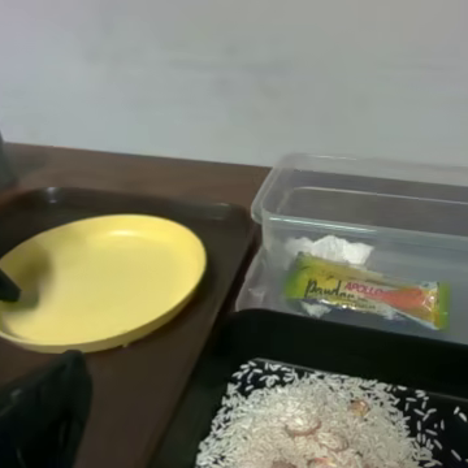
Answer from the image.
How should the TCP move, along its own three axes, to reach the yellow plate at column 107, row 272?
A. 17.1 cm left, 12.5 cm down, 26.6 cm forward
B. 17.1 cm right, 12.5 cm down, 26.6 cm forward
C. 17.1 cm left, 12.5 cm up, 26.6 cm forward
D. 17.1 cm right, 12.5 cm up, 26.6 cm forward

A. 17.1 cm left, 12.5 cm down, 26.6 cm forward

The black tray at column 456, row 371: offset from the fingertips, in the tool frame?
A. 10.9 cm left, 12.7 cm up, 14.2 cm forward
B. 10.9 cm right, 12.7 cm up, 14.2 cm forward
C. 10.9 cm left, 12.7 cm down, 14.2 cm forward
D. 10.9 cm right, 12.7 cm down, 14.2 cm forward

D. 10.9 cm right, 12.7 cm down, 14.2 cm forward

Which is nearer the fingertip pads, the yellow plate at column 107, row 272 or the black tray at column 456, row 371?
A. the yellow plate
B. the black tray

B. the black tray

